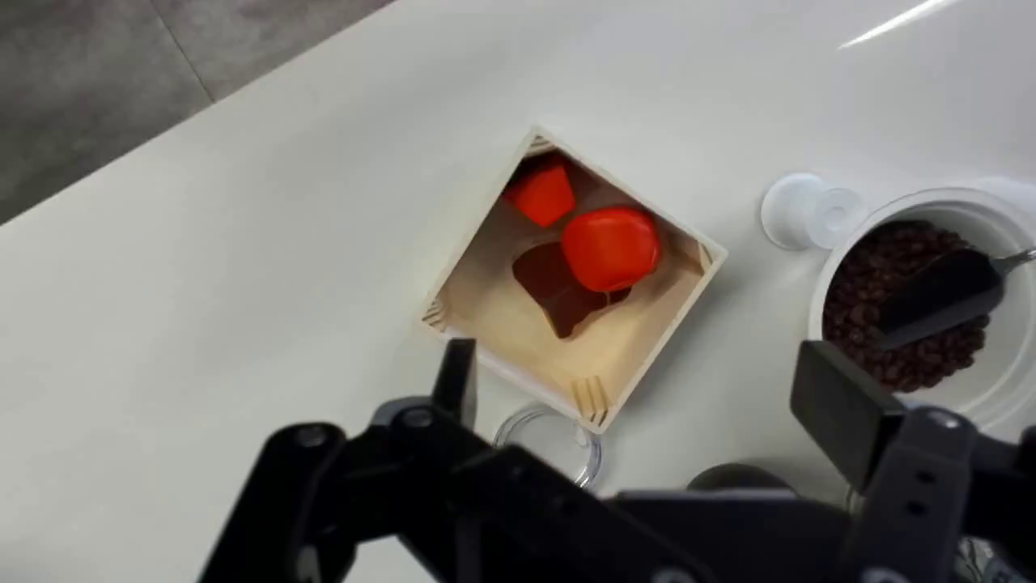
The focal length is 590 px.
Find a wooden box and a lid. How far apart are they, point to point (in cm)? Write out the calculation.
Wooden box: at (580, 371), depth ≈ 40.8 cm
Lid: at (537, 427), depth ≈ 41.7 cm
Offset across the image ≈ 5.0 cm
Depth offset = 41.7 - 40.8 = 0.9 cm
Total distance = √(offset across the image² + depth offset²) = √(5.0² + 0.9²) = 5.1 cm
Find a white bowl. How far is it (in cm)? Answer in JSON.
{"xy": [987, 391], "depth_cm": 37.2}
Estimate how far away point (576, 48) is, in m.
0.37
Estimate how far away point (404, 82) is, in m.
0.37
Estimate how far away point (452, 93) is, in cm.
37.4
